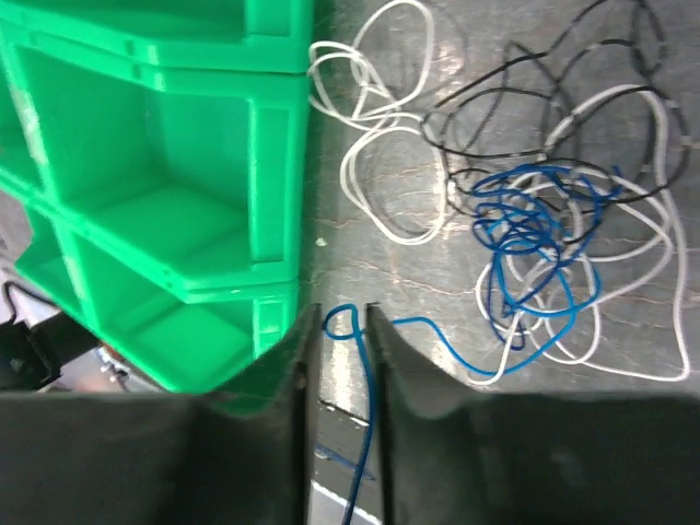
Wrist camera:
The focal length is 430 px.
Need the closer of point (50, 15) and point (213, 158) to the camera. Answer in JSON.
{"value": "point (50, 15)"}
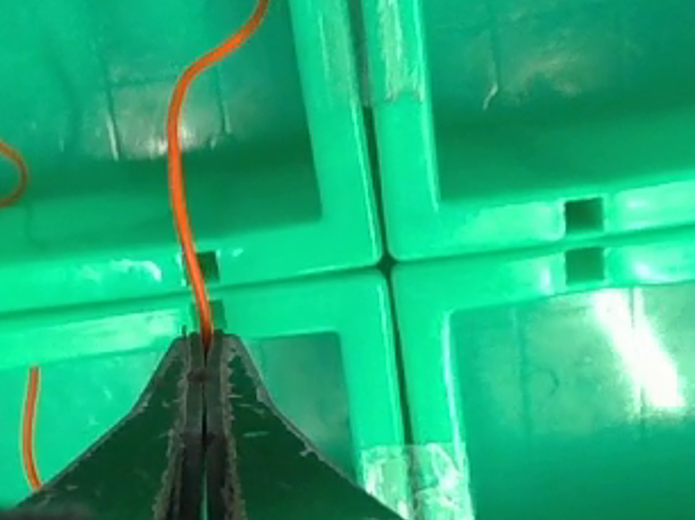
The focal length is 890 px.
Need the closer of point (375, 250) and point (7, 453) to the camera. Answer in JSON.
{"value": "point (375, 250)"}
